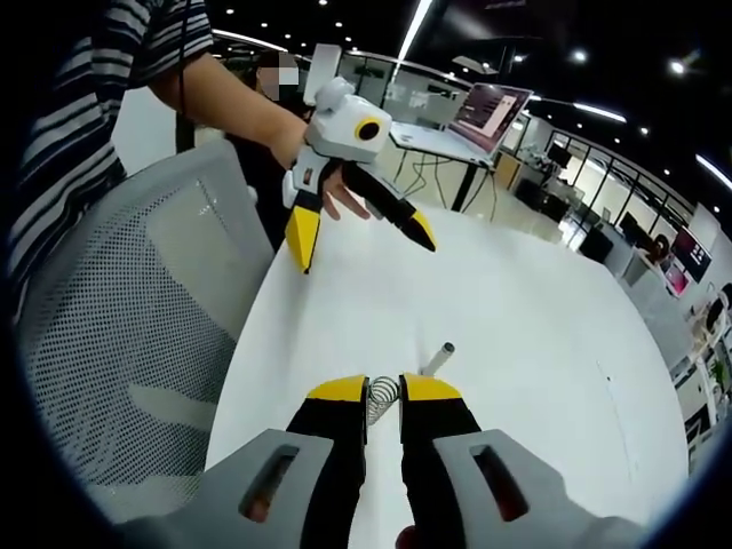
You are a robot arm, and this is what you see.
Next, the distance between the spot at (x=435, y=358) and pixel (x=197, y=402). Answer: 9.3 in
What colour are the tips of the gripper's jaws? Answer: Yellow.
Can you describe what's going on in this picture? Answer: A gripper with two jaws is reaching over a white table towards a small metal coil, with a small cylindrical object lying nearby. Across the table, a person is holding a second, similar gripper beside a mesh chair. Behind them is an open office with desks, screens and ceiling lights.
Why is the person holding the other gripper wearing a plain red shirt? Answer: The shirt is actually dark with light stripes.
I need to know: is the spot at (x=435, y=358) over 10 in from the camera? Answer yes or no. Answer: no
